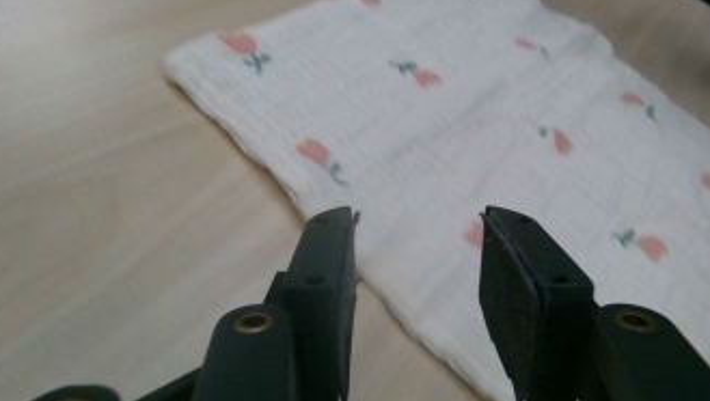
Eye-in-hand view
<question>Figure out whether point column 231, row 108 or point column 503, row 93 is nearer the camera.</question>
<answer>Point column 231, row 108.</answer>
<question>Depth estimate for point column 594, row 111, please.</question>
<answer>About 11.6 in.</answer>
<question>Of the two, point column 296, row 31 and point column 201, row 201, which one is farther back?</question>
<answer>Point column 296, row 31.</answer>
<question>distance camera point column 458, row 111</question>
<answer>About 10.1 in.</answer>
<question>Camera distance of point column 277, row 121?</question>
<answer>About 8.4 in.</answer>
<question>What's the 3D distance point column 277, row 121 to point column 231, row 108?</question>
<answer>About 0.8 in.</answer>
